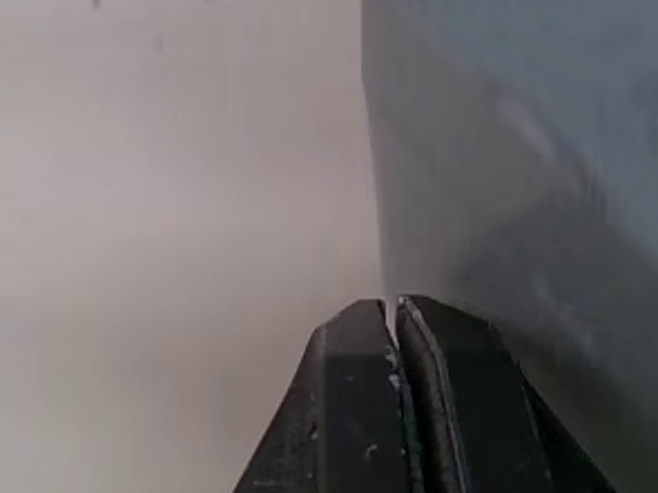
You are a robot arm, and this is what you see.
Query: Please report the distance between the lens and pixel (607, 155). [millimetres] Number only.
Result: 60
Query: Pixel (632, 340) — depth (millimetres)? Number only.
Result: 62
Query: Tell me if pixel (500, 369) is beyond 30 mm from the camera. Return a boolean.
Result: True
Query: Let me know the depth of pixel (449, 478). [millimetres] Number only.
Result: 65
